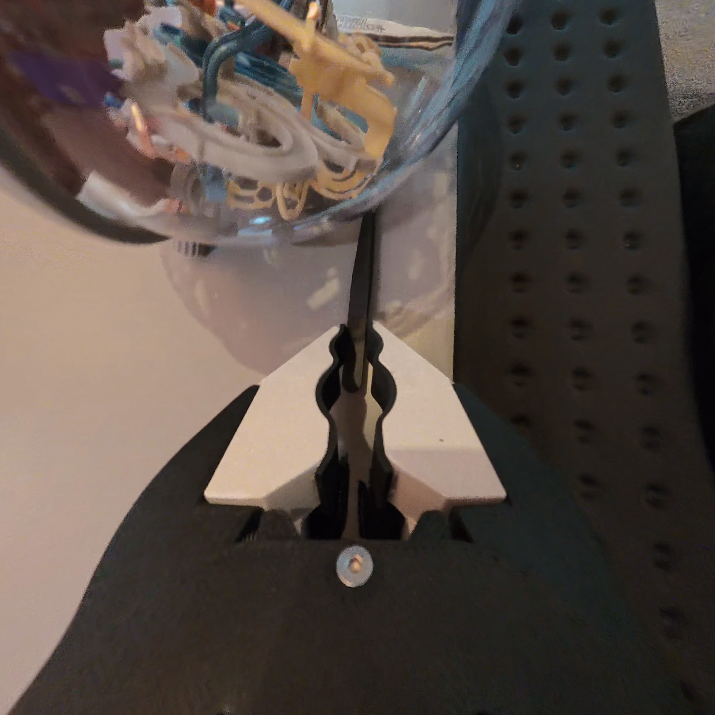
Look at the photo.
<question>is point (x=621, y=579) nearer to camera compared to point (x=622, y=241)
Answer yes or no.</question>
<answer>Yes.</answer>
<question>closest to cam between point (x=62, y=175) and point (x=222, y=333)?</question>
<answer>Point (x=62, y=175).</answer>
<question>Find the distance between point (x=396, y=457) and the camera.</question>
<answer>71 mm.</answer>
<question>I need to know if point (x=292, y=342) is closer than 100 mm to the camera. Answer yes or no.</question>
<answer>No.</answer>
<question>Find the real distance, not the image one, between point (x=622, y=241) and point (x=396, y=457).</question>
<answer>149 mm.</answer>
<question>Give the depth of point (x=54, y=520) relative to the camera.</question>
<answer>163 mm.</answer>
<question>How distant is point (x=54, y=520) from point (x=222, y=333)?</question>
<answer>135 mm.</answer>
